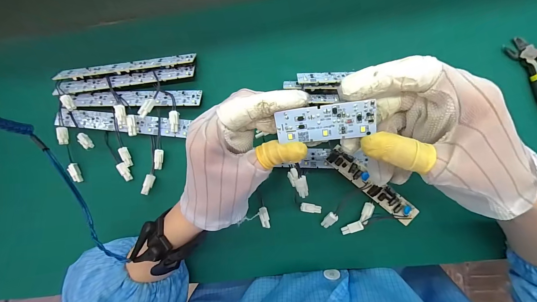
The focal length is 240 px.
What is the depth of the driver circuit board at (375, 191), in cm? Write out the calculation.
Edges: (330, 151), (414, 219)
True span: about 13.1 cm
Span in pixels = sqrt((414 - 330)^2 + (219 - 151)^2) = 108 px
Depth = focal length * true span / span in pixels = 240 * 13.1 / 108 = 29.1 cm
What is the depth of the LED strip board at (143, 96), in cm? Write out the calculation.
Edges: (73, 100), (202, 97)
True span: about 17.4 cm
Span in pixels = sqrt((202 - 73)^2 + (100 - 97)^2) = 129 px
Depth = focal length * true span / span in pixels = 240 * 17.4 / 129 = 32.4 cm
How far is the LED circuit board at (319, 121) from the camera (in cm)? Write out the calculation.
Edges: (276, 128), (376, 117)
True span: about 6.7 cm
Span in pixels = sqrt((376 - 276)^2 + (128 - 117)^2) = 101 px
Depth = focal length * true span / span in pixels = 240 * 6.7 / 101 = 15.9 cm
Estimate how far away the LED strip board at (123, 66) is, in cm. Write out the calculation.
Edges: (54, 76), (196, 57)
True span: about 19.3 cm
Span in pixels = sqrt((196 - 54)^2 + (76 - 57)^2) = 143 px
Depth = focal length * true span / span in pixels = 240 * 19.3 / 143 = 32.4 cm
